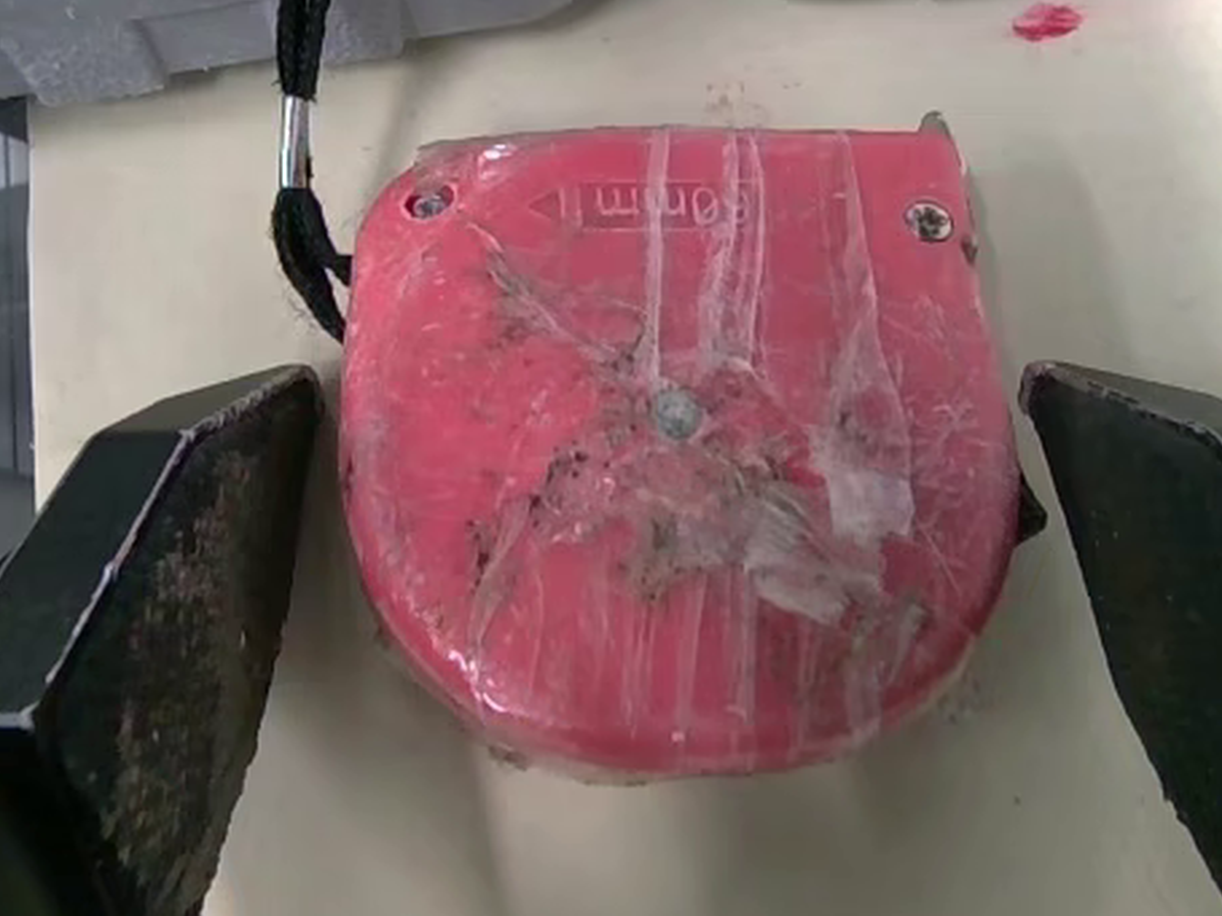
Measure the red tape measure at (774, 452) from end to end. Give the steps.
Actual size ~ 5.5 cm
Edge pixels: (342, 452), (1013, 452)
Apparent size = 1013 - 342 = 671 px
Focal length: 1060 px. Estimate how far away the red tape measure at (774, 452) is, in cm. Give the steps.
Depth = focal length * actual size / apparent size = 1060 * 5.5 / 671 = 8.7 cm
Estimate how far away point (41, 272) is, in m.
0.109
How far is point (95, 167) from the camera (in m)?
0.114
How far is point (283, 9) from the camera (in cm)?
10.0
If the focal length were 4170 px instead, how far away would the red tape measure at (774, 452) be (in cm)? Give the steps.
Depth = focal length * actual size / apparent size = 4170 * 5.5 / 671 = 34.2 cm
